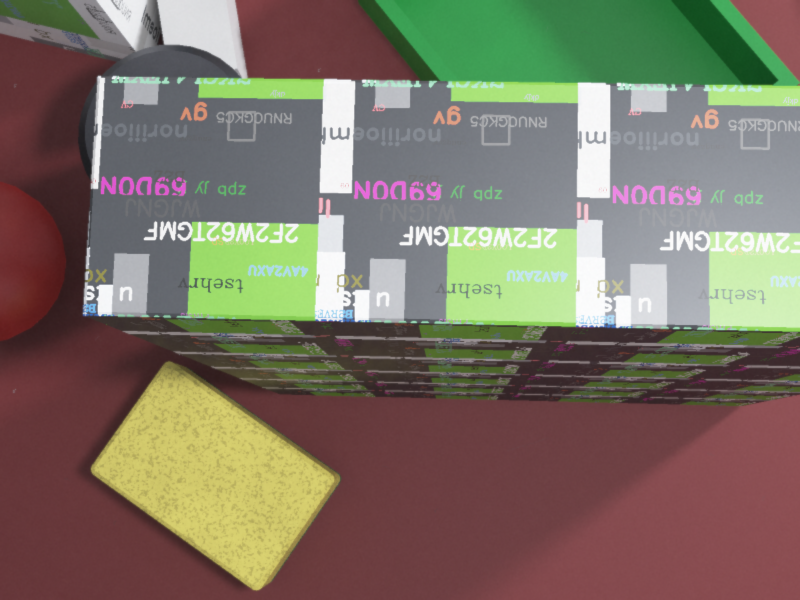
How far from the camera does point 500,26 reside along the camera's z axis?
23.82 inches

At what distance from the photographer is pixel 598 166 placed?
27.3cm

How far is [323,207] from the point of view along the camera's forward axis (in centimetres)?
27.4

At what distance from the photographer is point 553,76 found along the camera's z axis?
0.601 meters

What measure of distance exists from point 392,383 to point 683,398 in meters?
0.134

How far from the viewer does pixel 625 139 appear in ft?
0.896

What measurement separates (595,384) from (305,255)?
209 millimetres

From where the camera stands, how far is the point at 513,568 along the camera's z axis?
1.882 ft

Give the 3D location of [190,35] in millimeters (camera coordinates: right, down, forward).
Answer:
(-98, -124, 576)

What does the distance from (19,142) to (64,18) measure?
0.261ft

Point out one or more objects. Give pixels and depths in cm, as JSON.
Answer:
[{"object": "sponge", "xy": [216, 475], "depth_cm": 54.7}]

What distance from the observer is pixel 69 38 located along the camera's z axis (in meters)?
0.593

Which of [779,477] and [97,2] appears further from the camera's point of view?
[779,477]

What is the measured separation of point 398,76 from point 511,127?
341 millimetres

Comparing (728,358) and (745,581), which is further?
(745,581)

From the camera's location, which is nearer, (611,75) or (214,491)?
(214,491)

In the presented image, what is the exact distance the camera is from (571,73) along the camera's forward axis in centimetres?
60.1

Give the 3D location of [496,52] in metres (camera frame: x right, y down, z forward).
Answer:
(0.047, -0.121, 0.603)
